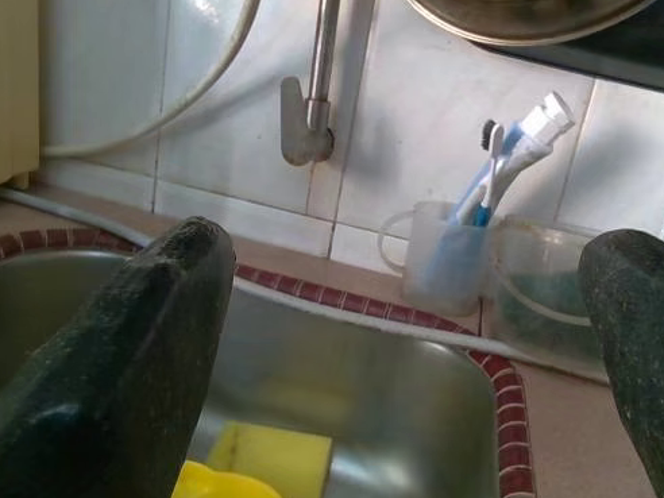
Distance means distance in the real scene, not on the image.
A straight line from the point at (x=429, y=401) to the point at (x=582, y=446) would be 13.1 centimetres long.
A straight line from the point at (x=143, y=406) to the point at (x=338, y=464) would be 43.2 centimetres long.
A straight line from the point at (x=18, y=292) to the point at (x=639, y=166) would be 51.3 centimetres long.
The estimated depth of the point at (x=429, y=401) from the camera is 42.3 centimetres.
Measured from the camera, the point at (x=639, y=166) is 43.2 centimetres away.
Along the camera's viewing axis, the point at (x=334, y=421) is 46.5 centimetres out.
